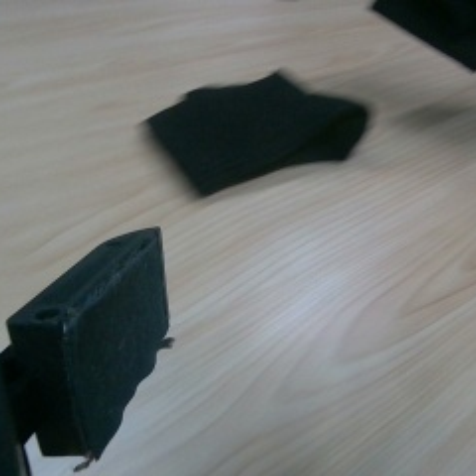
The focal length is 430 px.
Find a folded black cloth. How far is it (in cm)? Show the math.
Pixel: (254, 127)
Endpoints: (164, 152), (356, 102)
Size in pixels = sqrt((356 - 164)^2 + (152 - 102)^2) = 198 px
True size ≈ 11.3 cm
Depth = focal length * true size / size in pixels = 430 * 11.3 / 198 = 24.5 cm
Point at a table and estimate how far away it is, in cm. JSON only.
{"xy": [32, 119], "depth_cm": 26.0}
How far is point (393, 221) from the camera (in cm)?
23.8
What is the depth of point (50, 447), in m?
0.07
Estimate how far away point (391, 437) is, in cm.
15.3
